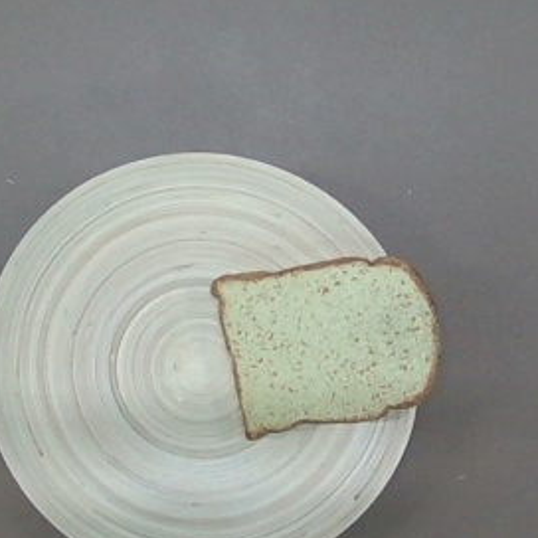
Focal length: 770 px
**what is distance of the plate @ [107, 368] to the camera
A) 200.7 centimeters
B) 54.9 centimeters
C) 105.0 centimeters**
B) 54.9 centimeters

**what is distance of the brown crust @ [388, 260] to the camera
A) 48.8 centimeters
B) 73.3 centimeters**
A) 48.8 centimeters

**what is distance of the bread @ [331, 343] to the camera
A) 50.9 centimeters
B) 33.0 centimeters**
A) 50.9 centimeters

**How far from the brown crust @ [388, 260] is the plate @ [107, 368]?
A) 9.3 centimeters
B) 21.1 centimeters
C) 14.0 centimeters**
B) 21.1 centimeters

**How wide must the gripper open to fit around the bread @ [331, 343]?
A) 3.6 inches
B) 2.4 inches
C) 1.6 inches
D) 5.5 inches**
D) 5.5 inches

